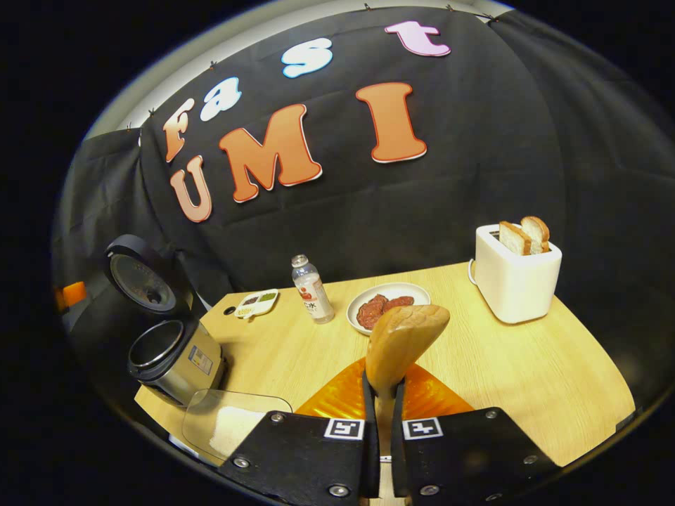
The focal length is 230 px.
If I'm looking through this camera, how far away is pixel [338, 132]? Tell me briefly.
The camera's distance to pixel [338, 132] comes out to 59 cm.
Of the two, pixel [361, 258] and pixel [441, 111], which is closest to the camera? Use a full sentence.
Of pixel [361, 258] and pixel [441, 111], nearest the camera position is pixel [441, 111].
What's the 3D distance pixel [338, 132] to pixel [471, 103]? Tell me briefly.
Between pixel [338, 132] and pixel [471, 103], the distance is 42 cm.
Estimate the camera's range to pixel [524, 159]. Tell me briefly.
The camera's distance to pixel [524, 159] comes out to 45 cm.
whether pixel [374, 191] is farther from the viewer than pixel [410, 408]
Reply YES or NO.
YES
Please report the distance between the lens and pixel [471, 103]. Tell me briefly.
From the lens, pixel [471, 103] is about 44 cm away.
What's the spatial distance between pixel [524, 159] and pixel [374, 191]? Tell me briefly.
distance from pixel [524, 159] to pixel [374, 191] is roughly 49 cm
